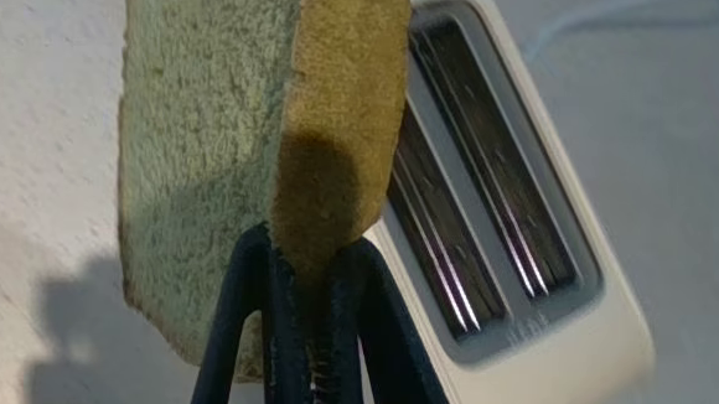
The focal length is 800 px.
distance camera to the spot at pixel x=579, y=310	34.8 cm
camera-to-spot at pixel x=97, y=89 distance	45.6 cm
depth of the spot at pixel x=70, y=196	42.9 cm
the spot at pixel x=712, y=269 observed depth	64.6 cm
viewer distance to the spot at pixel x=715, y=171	67.8 cm
